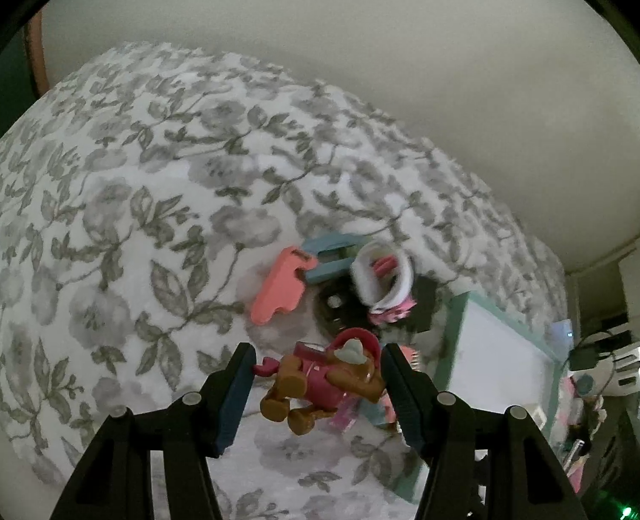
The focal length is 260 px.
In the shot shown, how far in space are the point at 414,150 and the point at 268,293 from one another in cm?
32.5

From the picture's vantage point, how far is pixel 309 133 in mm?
314

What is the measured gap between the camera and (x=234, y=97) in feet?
1.018

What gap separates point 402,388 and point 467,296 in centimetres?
20.5

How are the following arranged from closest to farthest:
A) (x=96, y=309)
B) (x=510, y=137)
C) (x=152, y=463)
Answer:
1. (x=152, y=463)
2. (x=96, y=309)
3. (x=510, y=137)

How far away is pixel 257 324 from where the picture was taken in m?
0.204

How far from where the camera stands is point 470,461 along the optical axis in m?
0.042

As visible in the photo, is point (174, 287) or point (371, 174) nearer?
point (174, 287)

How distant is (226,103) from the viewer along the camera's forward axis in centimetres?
30.1

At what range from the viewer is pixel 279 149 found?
0.940 ft

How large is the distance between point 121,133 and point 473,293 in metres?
0.470

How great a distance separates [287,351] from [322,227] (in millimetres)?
125

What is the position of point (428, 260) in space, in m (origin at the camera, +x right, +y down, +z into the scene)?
(0.125, -0.001, 0.284)

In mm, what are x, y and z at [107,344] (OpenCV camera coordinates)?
(-178, 66, 156)

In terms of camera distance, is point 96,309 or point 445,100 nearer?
point 96,309

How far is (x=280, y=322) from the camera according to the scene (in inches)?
8.33

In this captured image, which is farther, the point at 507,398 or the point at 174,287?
the point at 507,398

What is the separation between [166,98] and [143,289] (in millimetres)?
290

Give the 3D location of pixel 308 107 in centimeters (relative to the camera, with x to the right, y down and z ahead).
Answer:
(-1.5, -22.5, 33.9)

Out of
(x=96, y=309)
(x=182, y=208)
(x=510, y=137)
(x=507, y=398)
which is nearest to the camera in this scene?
(x=96, y=309)

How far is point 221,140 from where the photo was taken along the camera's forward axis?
27.1cm

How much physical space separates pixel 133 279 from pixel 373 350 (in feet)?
0.659

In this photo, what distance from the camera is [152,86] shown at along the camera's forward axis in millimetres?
284
